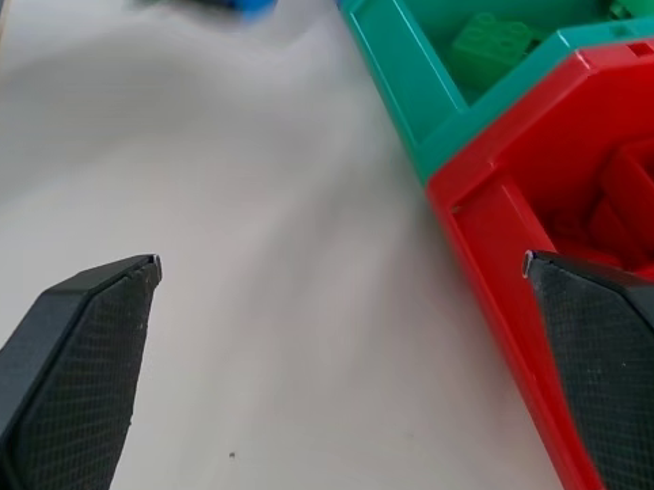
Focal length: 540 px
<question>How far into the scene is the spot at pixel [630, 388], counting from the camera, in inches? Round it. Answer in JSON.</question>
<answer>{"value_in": 3}</answer>
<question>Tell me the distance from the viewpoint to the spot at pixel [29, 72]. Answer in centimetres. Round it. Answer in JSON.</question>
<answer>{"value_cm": 27}</answer>
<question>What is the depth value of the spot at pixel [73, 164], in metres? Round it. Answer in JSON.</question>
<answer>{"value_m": 0.23}</answer>
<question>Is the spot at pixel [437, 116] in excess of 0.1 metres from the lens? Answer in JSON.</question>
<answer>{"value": true}</answer>
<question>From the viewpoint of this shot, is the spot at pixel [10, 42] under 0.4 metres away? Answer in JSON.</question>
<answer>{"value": true}</answer>
